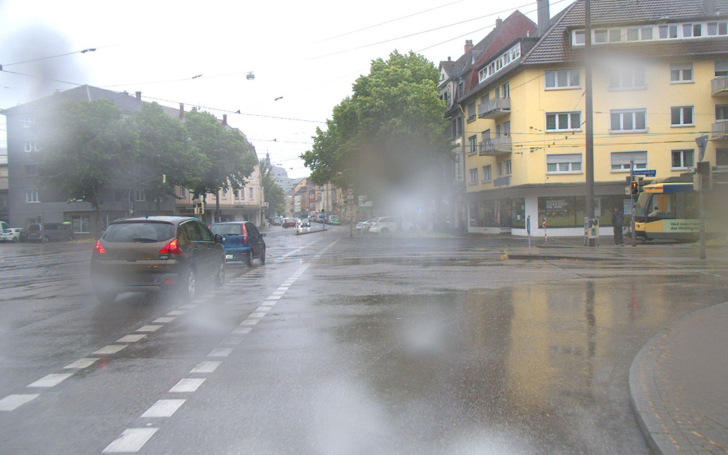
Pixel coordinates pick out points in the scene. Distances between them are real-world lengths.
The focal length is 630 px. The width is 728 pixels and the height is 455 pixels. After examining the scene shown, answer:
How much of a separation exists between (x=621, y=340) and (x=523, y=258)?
48.0 feet

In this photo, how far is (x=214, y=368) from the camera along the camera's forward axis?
21.9 feet

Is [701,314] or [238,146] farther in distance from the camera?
[238,146]

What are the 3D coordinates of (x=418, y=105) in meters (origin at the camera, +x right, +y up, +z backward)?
(4.19, 9.02, -48.37)

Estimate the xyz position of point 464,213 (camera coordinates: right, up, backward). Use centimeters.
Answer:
(1033, 140, -6437)

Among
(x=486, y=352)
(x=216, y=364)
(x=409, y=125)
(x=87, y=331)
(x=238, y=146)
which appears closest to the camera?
(x=216, y=364)

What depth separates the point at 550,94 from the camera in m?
42.8

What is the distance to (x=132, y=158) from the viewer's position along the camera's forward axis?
213 ft

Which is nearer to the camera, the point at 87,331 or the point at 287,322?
the point at 287,322

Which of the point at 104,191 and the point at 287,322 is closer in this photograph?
the point at 287,322

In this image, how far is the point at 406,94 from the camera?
158ft

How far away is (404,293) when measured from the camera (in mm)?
13346

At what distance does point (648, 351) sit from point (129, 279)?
327 inches

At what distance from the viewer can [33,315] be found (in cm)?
1037

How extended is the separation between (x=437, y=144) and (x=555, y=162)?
11398mm

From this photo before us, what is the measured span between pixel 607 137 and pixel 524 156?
18.1 feet

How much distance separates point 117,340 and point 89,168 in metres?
54.3

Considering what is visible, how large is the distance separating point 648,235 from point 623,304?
23.2 meters

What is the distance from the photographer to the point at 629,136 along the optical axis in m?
42.1

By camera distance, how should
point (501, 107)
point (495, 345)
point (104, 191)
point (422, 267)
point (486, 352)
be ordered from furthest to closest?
1. point (104, 191)
2. point (501, 107)
3. point (422, 267)
4. point (495, 345)
5. point (486, 352)

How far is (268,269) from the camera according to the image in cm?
1995

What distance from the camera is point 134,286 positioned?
36.0ft

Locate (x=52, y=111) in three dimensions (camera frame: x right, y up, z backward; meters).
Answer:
(-30.21, 10.72, -61.12)
